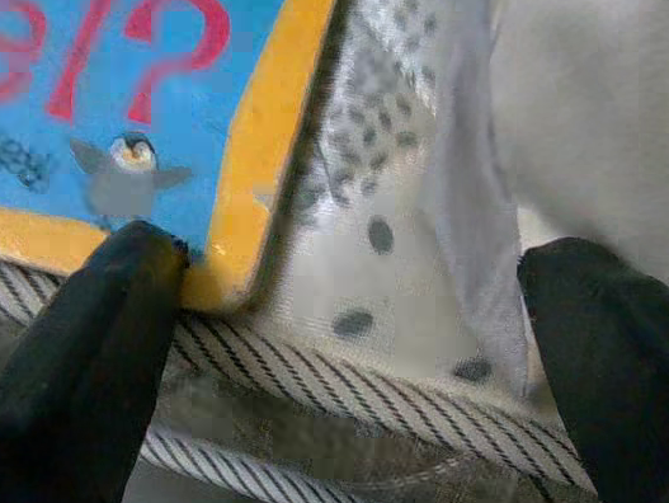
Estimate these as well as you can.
**Question:** how far is the spot at 517,146 from the spot at 142,139 in real life
**Answer:** 7.7 cm

**Question:** Of the spot at 142,139 and the spot at 108,254, which sits deeper in the scene?
**Answer:** the spot at 142,139

**Question:** Along the viewing direction, how far away is the spot at 114,163?
**Answer:** 10.5 cm

**Question:** Depth to the spot at 147,106, please.
**Answer:** 10.9 cm

**Question:** I want to know how far the spot at 635,224 is from the camera.
**Answer:** 8.7 cm

**Question:** what is distance between the spot at 635,224 and the spot at 27,335
**Answer:** 9.2 cm

**Question:** Find the distance between the spot at 27,335 and the camera.
**Answer:** 6.4 cm

**Question:** the depth at the spot at 517,146?
**Answer:** 10.5 cm

